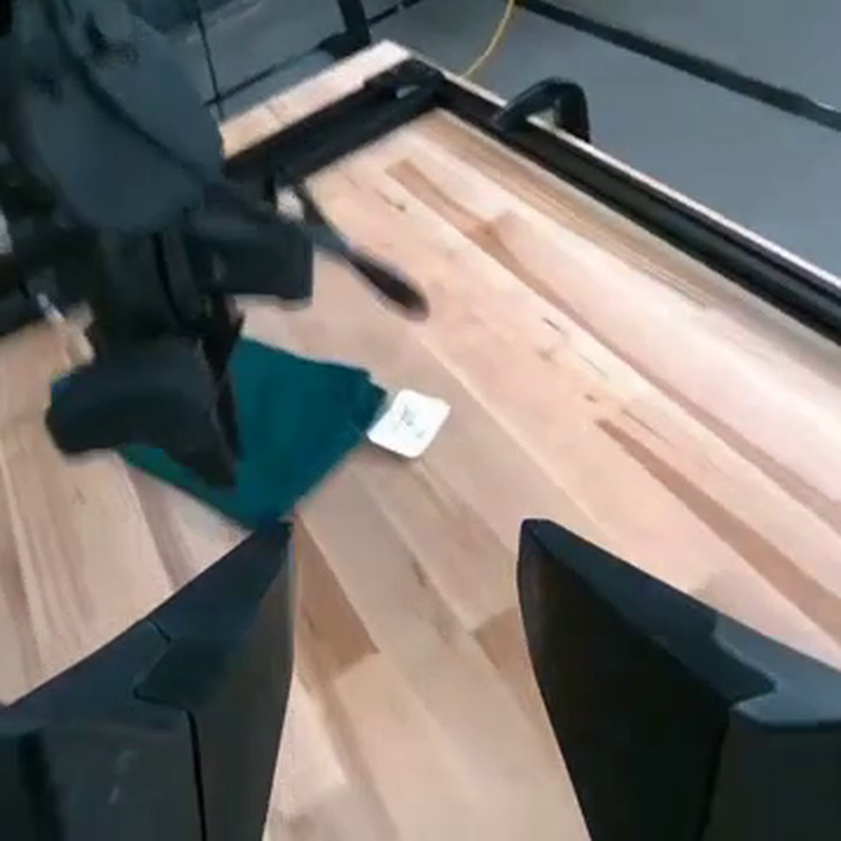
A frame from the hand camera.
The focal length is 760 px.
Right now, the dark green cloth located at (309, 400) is 40.2 cm from the gripper tips.
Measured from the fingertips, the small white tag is 37.8 cm away.
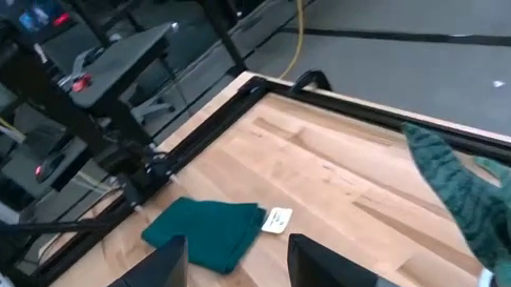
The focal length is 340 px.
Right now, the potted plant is 23.6 cm from the gripper tips.
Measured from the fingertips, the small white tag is 44.1 cm away.
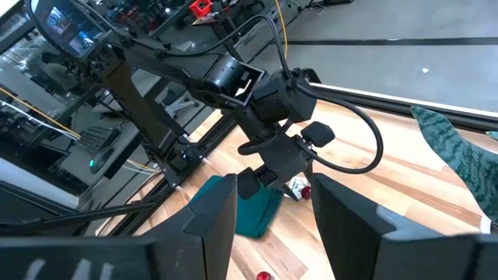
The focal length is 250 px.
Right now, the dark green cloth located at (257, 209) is 41.3 cm from the gripper tips.
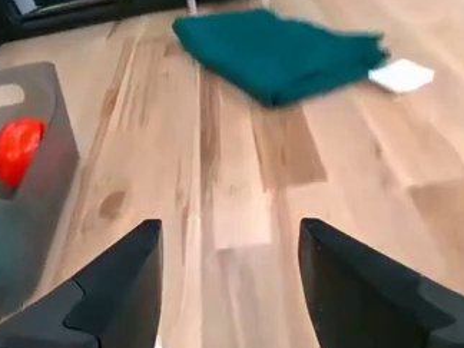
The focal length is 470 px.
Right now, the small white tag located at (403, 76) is 35.0 cm from the gripper tips.
